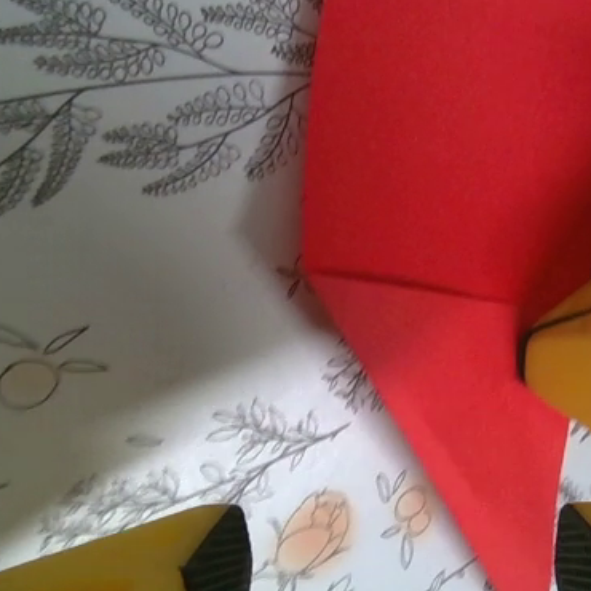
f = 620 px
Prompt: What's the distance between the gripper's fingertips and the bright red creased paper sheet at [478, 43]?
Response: about 4.0 inches

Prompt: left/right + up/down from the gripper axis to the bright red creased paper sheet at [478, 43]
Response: right 0.7 inches, up 2.5 inches

